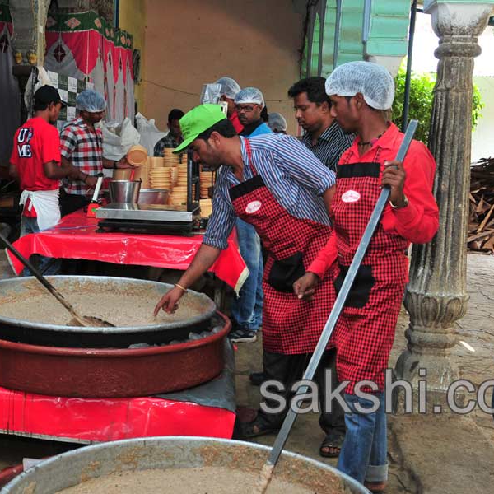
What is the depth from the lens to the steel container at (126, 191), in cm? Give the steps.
Edge pixels: (108, 187), (140, 187)
True size parallel to the image plane ≈ 22.5 cm
Size in the image = 140 − 108 = 32 px
Focal length ≈ 680 px
Depth = focal length × true size / size in the image = 680 × 22.5 / 32 = 478.1 cm
